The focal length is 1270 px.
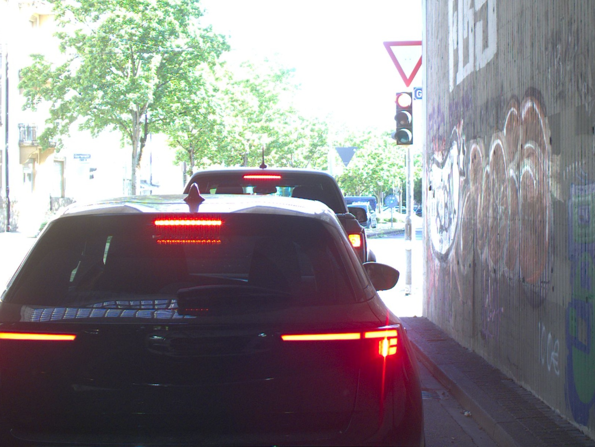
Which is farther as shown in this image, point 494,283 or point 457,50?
point 457,50

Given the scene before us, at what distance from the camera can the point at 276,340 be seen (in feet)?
14.2

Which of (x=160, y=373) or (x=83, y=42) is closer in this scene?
(x=160, y=373)

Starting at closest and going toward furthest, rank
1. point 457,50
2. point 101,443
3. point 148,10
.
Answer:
point 101,443, point 457,50, point 148,10

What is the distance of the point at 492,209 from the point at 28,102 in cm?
5250

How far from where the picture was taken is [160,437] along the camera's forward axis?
4285mm

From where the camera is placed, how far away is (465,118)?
13.2 meters

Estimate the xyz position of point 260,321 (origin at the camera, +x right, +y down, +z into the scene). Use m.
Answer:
(-0.13, 0.34, 4.42)

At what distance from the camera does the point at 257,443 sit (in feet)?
14.3

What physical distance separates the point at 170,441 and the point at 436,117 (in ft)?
38.4

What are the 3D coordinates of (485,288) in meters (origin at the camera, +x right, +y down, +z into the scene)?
(1.75, 0.60, 11.84)

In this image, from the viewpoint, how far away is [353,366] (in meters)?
4.42

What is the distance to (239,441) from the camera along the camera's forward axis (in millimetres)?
4377

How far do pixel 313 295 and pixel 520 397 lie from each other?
5.16 metres

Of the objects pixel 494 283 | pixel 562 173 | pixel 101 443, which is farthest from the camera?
pixel 494 283

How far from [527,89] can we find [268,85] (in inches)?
2711

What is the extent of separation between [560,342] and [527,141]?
6.06ft

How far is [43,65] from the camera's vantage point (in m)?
56.0

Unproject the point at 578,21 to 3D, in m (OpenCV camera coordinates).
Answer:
(1.78, -1.27, 8.06)

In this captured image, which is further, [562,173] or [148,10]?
[148,10]

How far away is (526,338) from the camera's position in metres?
9.89

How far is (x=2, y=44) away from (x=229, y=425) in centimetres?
5767

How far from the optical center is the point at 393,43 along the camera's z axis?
1932 cm
